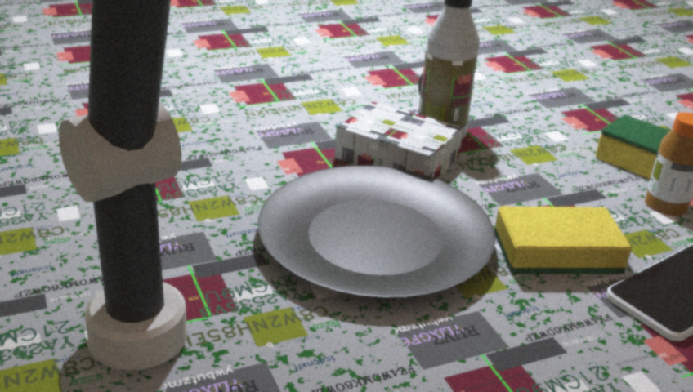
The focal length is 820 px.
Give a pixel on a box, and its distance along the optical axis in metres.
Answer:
[398, 140], 0.848 metres

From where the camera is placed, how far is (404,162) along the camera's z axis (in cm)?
84.4

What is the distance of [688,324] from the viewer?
66.5cm

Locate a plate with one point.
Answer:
[376,231]

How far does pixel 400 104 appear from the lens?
1.014 meters

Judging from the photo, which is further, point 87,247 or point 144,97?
point 87,247

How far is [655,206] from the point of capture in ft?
2.718

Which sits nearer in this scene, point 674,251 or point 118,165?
point 118,165

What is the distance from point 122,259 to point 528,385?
1.002 ft

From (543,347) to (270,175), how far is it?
13.35 inches

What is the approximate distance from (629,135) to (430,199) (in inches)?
9.87

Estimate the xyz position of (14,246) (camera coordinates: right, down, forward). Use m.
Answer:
(-0.289, 0.044, 0.718)

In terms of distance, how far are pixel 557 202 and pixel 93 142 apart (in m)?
0.497

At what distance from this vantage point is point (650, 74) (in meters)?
1.148

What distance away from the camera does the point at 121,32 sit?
45.1 centimetres

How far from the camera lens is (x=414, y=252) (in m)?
0.737

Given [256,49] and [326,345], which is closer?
[326,345]

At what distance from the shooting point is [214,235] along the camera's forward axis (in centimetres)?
74.9

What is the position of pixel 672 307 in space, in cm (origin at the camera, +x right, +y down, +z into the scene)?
(27.0, 9.2, 68.3)
